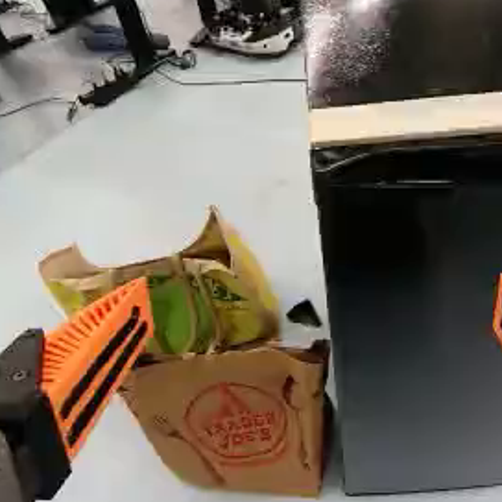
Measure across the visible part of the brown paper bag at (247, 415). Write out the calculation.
Real span ≈ 32.3 cm
Edge pixels: (132, 411), (324, 419)
Span in pixels = √((324 - 132)² + (419 - 411)²) = 192 px
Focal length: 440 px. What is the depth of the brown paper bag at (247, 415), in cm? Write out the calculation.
Depth = focal length × real span / span in pixels = 440 × 32.3 / 192 = 74.0 cm
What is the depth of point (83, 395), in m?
0.13
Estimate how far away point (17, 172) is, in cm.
165.7
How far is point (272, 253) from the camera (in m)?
1.27
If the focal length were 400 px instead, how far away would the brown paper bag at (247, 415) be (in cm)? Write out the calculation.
Depth = focal length × real span / span in pixels = 400 × 32.3 / 192 = 67.3 cm
